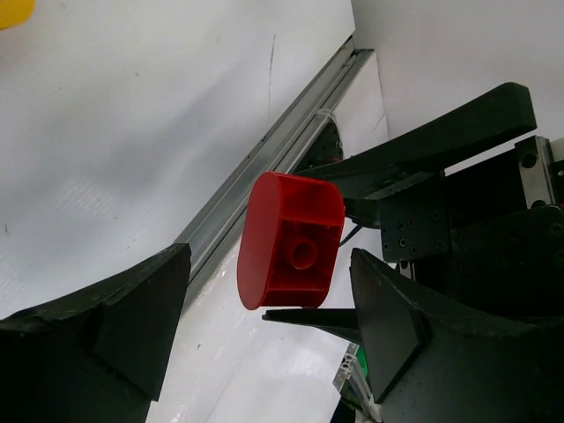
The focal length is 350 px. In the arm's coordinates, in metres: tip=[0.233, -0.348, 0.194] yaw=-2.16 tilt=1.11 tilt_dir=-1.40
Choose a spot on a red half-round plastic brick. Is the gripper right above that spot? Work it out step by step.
Red half-round plastic brick: pixel (294, 220)
Going straight down, the gripper lands at: (267, 253)
Error right in the image: about 0.004 m
Error up in the image: about 0.014 m
Image right, in the arm's axes = (cos(yaw), sin(yaw)) = (cos(-2.16), sin(-2.16)) = (-0.556, -0.831)
Image up, in the arm's axes = (-sin(yaw), cos(yaw)) = (0.831, -0.556)
Move = error right * image right + error up * image up = 0.004 * (-0.556, -0.831) + 0.014 * (0.831, -0.556) = (0.009, -0.011) m
Goal = tip + move = (0.233, -0.348) + (0.009, -0.011) = (0.242, -0.359) m
Length of the move = sqrt(0.009^2 + (-0.011)^2) = 0.014 m
Lined up (within 0.02 m)? 0.014 < 0.02, so yes
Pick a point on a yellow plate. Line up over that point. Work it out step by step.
Yellow plate: pixel (14, 15)
Going straight down, the gripper lands at: (267, 253)
Error right in the image: about -0.030 m
Error up in the image: about 0.111 m
Image right, in the arm's axes = (cos(yaw), sin(yaw)) = (cos(-2.16), sin(-2.16)) = (-0.556, -0.831)
Image up, in the arm's axes = (-sin(yaw), cos(yaw)) = (0.831, -0.556)
Move = error right * image right + error up * image up = -0.030 * (-0.556, -0.831) + 0.111 * (0.831, -0.556) = (0.109, -0.037) m
Goal = tip + move = (0.233, -0.348) + (0.109, -0.037) = (0.342, -0.385) m
Length of the move = sqrt(0.109^2 + (-0.037)^2) = 0.115 m
Lined up before moving (within 0.02 m)? 0.115 >= 0.02, so no
